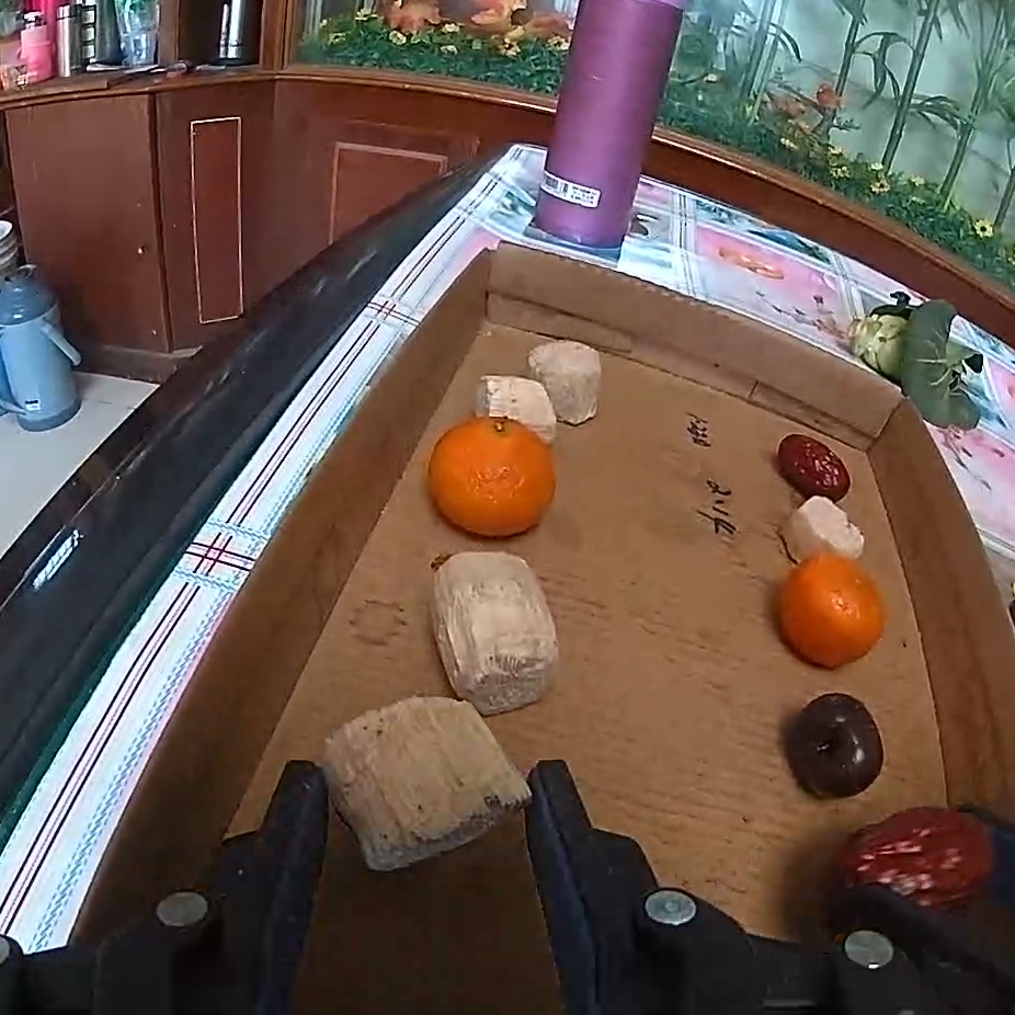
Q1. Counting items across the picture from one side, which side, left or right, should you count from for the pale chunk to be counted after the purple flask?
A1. right

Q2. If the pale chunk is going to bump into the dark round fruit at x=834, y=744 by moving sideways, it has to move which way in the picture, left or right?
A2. right

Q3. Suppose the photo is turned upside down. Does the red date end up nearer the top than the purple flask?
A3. yes

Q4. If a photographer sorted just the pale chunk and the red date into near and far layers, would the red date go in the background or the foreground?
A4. the background

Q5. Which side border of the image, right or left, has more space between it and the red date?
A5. left

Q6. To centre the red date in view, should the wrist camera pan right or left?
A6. right

